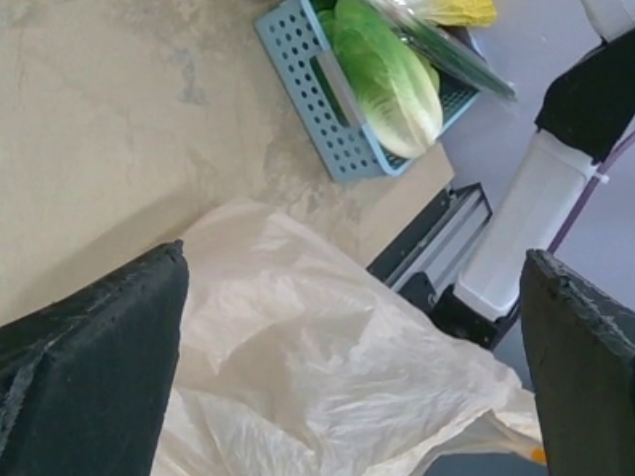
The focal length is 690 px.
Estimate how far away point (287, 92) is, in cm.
72.6
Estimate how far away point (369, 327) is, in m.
0.46
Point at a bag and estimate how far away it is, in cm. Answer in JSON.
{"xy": [310, 379], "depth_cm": 39.4}
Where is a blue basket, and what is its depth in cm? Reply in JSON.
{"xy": [318, 98], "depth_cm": 70.4}
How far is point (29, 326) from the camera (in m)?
0.10
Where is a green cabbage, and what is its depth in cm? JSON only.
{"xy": [382, 74], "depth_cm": 66.3}
